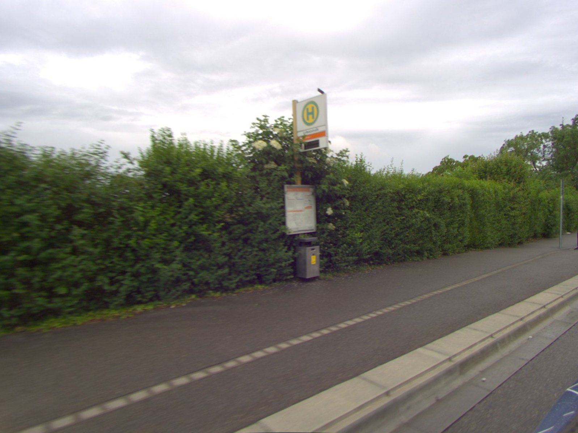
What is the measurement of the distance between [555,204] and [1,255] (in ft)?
82.3

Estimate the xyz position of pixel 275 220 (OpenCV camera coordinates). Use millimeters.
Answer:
(-224, 71, 6202)

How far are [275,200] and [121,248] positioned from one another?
8.45 feet

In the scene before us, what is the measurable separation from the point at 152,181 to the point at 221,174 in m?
1.06

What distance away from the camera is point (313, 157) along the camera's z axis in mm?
6665

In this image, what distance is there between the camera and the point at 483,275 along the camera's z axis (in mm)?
7582

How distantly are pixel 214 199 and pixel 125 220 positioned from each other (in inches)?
49.0

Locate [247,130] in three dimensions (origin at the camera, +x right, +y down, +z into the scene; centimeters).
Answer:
(-76, -153, 662)

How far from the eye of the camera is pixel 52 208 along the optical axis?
14.7 ft

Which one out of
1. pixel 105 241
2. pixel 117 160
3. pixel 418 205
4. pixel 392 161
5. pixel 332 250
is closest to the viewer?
pixel 105 241

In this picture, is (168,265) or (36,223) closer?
(36,223)

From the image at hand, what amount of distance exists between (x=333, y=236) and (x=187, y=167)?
350 cm

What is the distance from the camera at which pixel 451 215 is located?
10551mm

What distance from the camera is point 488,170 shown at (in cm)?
1621

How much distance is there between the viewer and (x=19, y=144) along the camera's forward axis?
3.89 meters

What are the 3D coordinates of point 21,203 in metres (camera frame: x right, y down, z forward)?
(-2.85, -0.13, 3.83)

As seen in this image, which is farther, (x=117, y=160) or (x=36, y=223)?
(x=117, y=160)

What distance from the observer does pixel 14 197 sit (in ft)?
12.4

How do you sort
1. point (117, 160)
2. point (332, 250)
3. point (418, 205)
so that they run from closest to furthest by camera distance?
point (117, 160) < point (332, 250) < point (418, 205)

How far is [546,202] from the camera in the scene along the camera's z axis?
19777 millimetres

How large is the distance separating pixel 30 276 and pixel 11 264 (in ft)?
0.86

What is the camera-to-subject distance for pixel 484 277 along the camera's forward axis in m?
7.39

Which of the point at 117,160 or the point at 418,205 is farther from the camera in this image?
the point at 418,205
